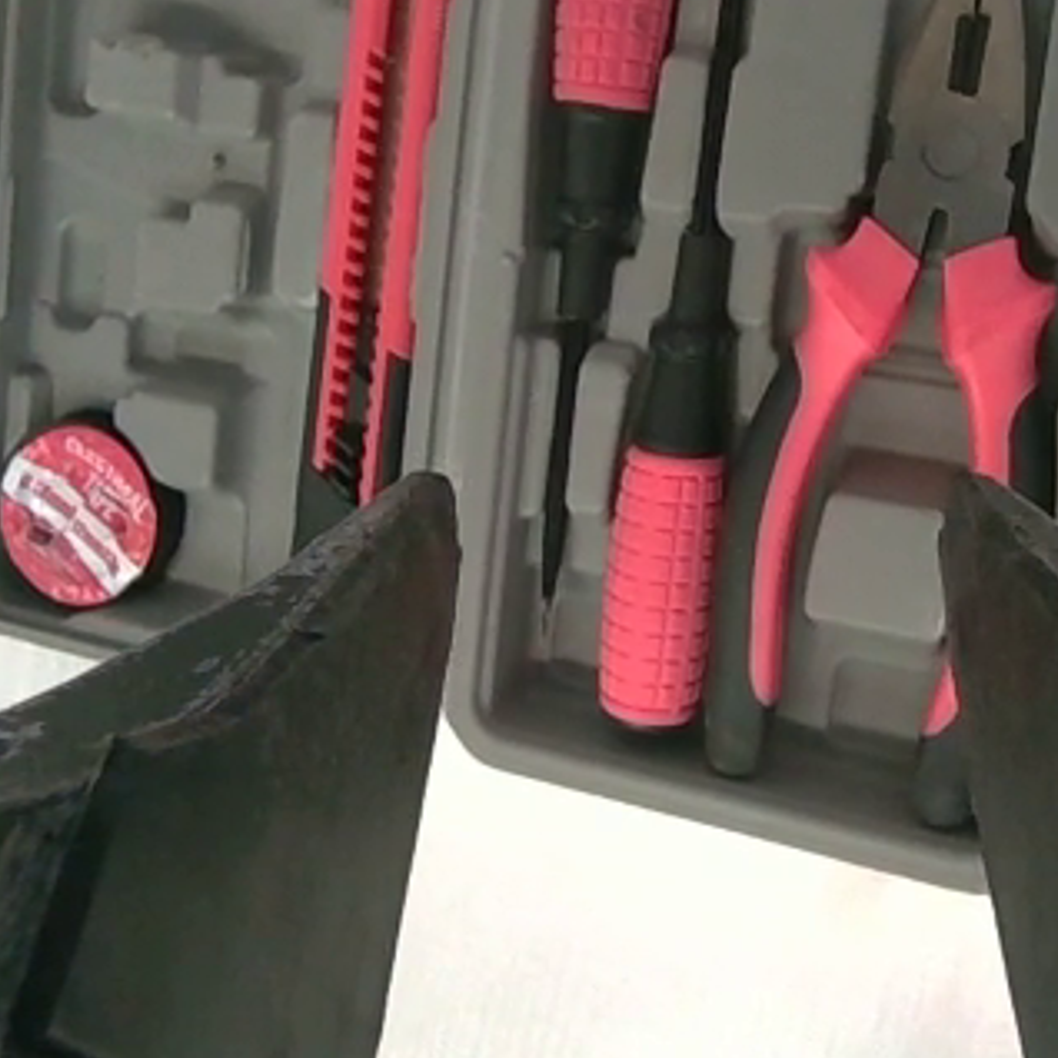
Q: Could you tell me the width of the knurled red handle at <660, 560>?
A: 2.0 cm
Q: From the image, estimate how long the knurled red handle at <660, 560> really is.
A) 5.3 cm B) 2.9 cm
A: A)
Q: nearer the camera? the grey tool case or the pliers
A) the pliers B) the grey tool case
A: A)
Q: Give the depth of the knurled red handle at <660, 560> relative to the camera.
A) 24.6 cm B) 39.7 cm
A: A)
